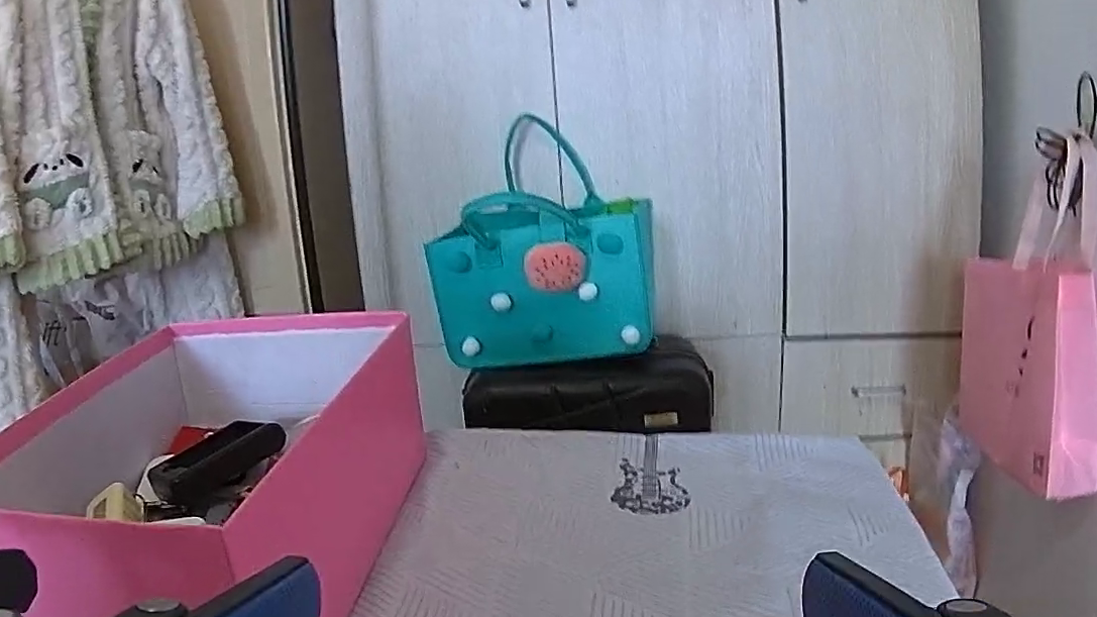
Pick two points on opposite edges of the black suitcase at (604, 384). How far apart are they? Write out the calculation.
True span ≈ 35.6 cm
Edges: (464, 387), (712, 383)
Span in the image = √((712 − 464)² + (387 − 383)²) = 248 px
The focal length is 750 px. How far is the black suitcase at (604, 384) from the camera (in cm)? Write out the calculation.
Distance from the camera = focal length × true span ÷ span in the image = 750 × 35.6 ÷ 248 = 107.7 cm
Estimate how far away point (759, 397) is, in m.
1.271
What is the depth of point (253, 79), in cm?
125.0
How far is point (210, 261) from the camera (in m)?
1.317
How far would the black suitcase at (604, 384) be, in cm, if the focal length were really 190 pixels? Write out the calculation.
Distance from the camera = focal length × true span ÷ span in the image = 190 × 35.6 ÷ 248 = 27.3 cm
